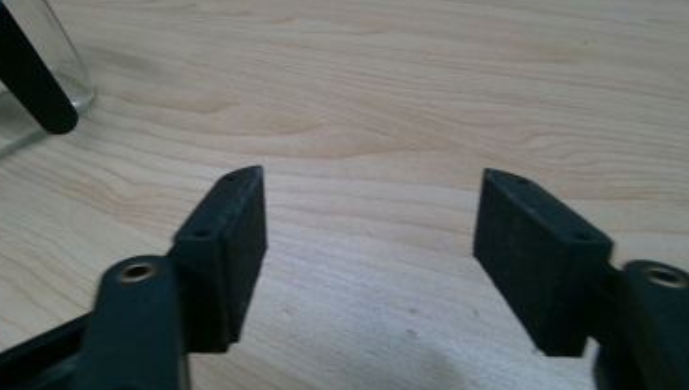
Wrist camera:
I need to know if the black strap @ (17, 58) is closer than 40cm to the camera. Yes
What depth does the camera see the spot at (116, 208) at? 17.6cm
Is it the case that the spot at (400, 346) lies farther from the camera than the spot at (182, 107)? No
